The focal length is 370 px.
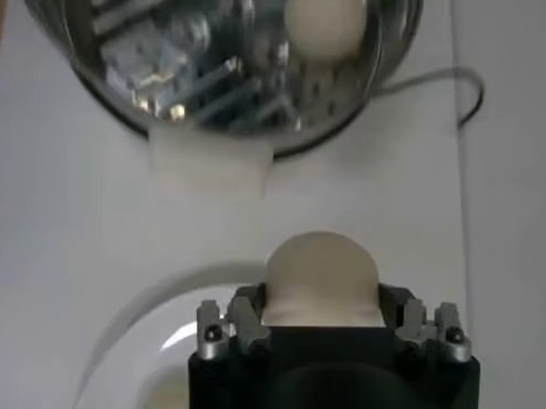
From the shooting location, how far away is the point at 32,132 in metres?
0.45

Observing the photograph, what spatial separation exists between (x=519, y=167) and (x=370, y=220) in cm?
26.3

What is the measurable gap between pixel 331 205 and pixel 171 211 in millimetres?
201

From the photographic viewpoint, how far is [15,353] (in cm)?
40.4

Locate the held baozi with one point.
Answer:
(320, 278)

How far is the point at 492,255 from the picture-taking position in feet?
1.62

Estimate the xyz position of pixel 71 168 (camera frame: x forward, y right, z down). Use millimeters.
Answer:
(444, -233, -42)

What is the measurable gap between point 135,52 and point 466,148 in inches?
17.73

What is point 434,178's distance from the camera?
1.646 feet

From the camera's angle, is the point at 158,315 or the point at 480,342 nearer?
the point at 158,315

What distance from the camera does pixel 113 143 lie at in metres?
0.46

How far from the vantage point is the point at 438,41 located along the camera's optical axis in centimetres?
54.4

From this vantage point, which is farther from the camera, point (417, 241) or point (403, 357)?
point (417, 241)

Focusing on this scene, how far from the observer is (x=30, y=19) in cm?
47.0

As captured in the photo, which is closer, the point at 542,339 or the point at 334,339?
the point at 334,339

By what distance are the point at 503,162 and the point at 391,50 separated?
34.8 cm

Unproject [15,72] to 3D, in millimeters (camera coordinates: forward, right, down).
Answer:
(456, -303, -155)

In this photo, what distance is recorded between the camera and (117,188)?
17.58 inches
